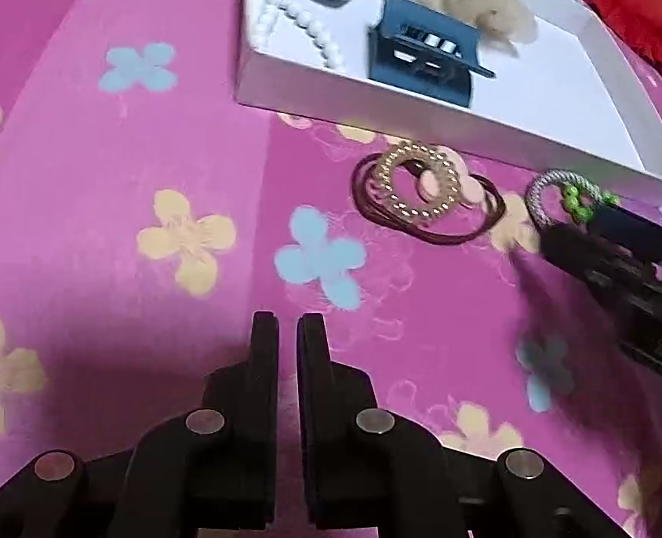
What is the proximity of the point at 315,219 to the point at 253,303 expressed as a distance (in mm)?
46

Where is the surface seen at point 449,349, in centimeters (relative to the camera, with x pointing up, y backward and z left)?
(-3.4, -19.4, -4.9)

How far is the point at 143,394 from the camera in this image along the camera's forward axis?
0.14 m

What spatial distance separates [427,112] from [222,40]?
109mm

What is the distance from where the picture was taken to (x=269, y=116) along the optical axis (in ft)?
0.69

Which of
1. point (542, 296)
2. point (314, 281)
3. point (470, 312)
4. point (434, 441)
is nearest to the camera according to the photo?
point (434, 441)

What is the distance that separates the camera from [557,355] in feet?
0.71

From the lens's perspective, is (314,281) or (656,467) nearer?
(314,281)

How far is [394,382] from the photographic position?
0.590ft

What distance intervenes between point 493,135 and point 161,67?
0.17 m

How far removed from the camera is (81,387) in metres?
0.14

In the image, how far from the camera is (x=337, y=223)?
7.85 inches

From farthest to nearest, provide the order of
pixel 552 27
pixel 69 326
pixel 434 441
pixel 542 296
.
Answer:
pixel 552 27 > pixel 542 296 > pixel 69 326 > pixel 434 441

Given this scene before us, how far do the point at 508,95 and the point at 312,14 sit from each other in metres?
0.14

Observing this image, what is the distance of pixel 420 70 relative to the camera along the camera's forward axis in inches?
9.69

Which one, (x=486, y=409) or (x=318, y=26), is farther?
(x=318, y=26)

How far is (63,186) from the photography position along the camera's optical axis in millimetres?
160

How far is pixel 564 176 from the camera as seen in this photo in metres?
0.26

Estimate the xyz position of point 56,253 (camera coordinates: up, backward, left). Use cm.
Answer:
(0.3, -15.0, 9.6)

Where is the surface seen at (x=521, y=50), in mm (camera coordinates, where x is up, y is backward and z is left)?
(166, -332, -155)

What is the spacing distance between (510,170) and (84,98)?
0.737ft

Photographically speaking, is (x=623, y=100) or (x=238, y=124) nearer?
(x=238, y=124)

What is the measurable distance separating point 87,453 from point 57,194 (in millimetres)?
95
